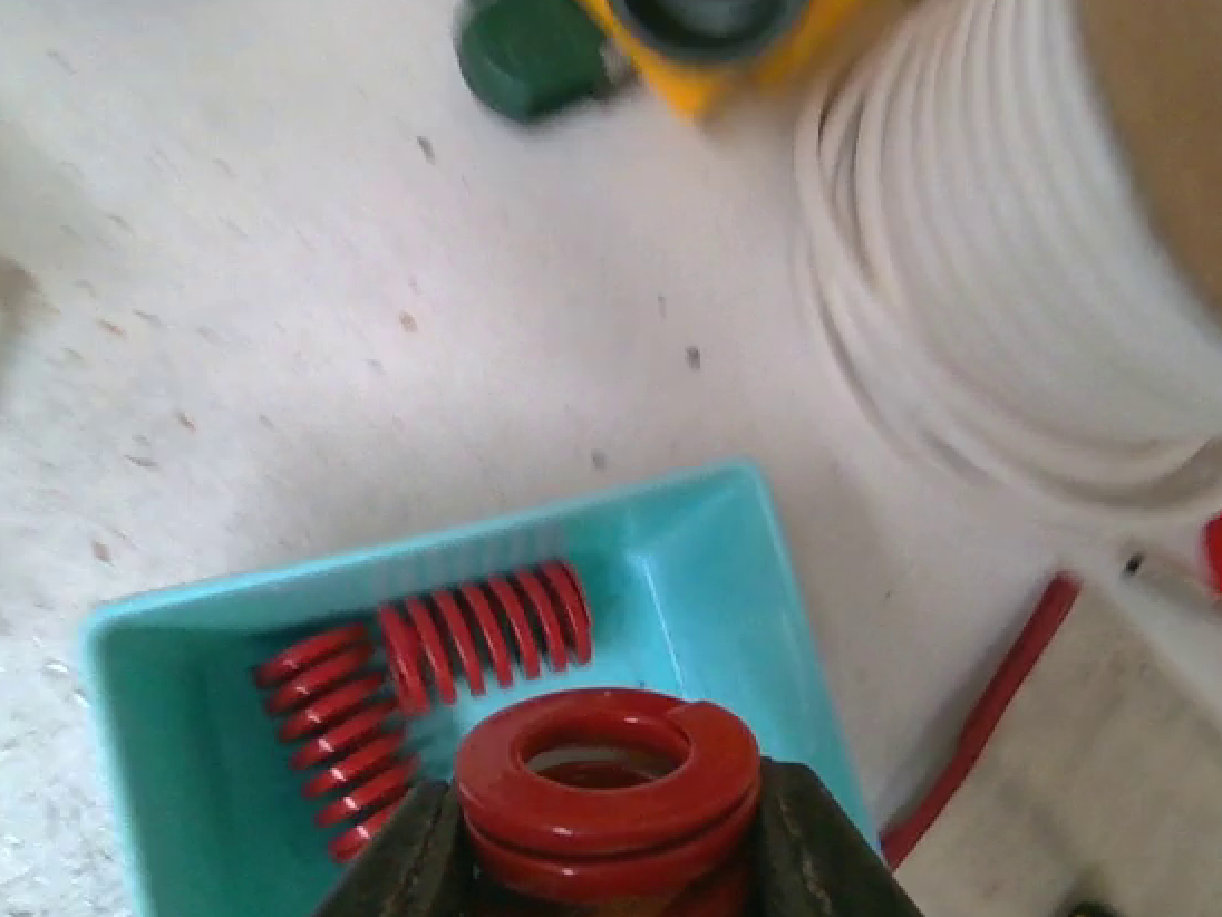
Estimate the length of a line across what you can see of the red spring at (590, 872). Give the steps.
Actual size ≈ 2.6 cm
Edge pixels: (480, 872), (750, 872)
Apparent size = 750 - 480 = 270 px
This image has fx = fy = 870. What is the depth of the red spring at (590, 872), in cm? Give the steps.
Distance = focal length · actual size / apparent size = 870 · 2.6 / 270 = 8.4 cm
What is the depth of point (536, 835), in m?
0.08
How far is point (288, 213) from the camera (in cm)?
25.3
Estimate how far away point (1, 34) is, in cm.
24.1
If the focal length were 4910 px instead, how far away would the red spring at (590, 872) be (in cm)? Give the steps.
Distance = focal length · actual size / apparent size = 4910 · 2.6 / 270 = 47.3 cm
